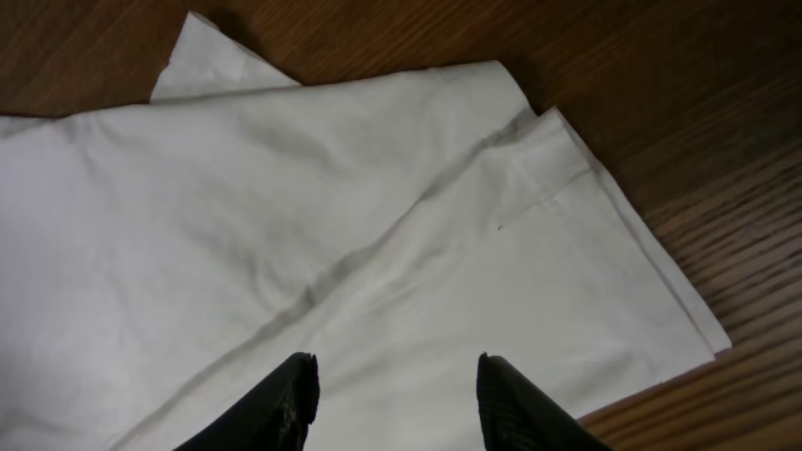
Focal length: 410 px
1. In gripper-forward terms, how far away is the white cloth seen at [377, 223] from the tips? Answer in a sentence.
It's 12.3 cm.
2. State whether the white cloth seen at [377, 223] appears left or right of the gripper. Tell me briefly.
left
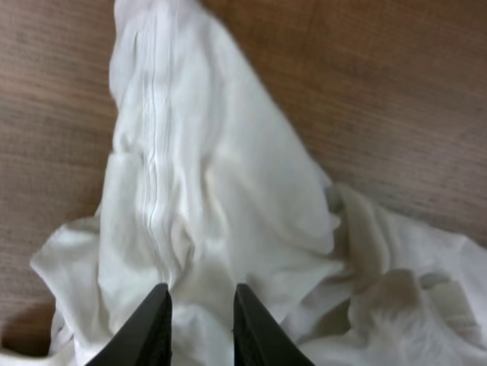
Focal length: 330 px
3. In gripper-forward terms, how far away is the white cloth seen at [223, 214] from the tips? Answer in a sentence.
It's 4.2 cm.
